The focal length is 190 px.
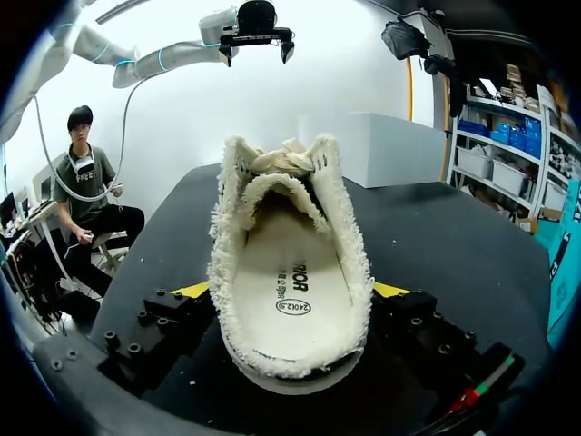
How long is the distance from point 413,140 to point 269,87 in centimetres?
128.6

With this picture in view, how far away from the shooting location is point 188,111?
1137 mm

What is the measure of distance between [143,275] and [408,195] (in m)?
0.40

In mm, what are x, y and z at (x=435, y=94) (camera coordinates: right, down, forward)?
(1544, -1316, 1305)

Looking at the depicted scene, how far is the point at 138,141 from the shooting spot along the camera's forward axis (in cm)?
110.0

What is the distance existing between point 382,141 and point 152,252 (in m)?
0.39

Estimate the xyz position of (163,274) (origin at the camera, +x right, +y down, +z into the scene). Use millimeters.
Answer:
(-117, 53, 140)

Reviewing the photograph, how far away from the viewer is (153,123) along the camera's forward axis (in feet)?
3.56

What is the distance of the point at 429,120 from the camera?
1.44 meters

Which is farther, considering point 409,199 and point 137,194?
point 137,194

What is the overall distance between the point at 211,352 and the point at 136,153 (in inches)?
68.69

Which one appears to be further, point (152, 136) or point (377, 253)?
point (152, 136)

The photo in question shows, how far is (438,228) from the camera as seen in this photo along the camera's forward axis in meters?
0.20

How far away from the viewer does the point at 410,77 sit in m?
0.90

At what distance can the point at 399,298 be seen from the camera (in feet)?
0.24

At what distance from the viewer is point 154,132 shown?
1118 mm

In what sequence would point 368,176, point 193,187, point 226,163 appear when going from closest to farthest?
1. point 226,163
2. point 368,176
3. point 193,187
